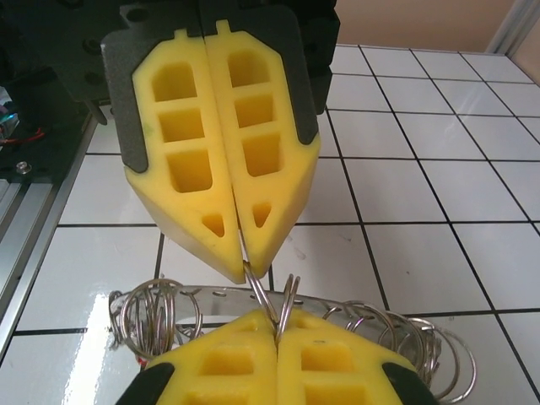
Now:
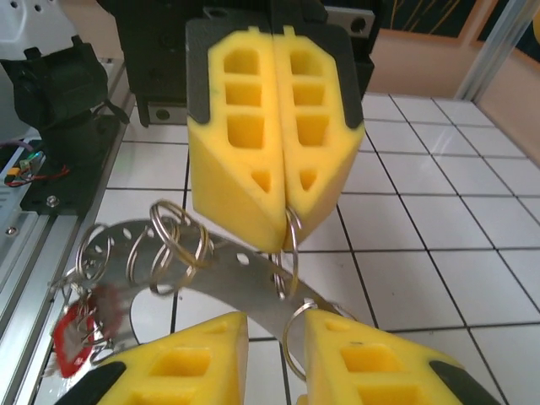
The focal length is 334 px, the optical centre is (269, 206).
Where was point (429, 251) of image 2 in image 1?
[452, 223]
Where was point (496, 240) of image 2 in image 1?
[531, 211]
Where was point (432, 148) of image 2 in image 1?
[458, 108]
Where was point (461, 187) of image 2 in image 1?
[490, 151]
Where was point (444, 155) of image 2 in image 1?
[472, 115]
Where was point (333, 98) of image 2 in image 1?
moved
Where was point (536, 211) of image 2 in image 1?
out of view
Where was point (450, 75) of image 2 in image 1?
[482, 25]
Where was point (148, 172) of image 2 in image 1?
hidden
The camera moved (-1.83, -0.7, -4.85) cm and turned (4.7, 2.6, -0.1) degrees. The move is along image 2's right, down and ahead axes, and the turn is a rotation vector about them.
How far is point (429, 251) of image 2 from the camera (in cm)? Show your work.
Same point in image 1: (452, 223)
Lens distortion: small
Without the rotation = (452, 223) rotated by (-4.7, -2.6, 0.1) degrees = (434, 250)
Disparity in x = 434 − 429 = 5 px, too small to triangulate
Estimated depth ≈ 41.4 cm
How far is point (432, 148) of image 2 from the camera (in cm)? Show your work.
Same point in image 1: (458, 108)
Lens distortion: small
Without the rotation = (458, 108) rotated by (-4.7, -2.6, 0.1) degrees = (435, 139)
Disparity in y = 139 − 148 = -9 px, too small to triangulate
Estimated depth ≈ 57.9 cm
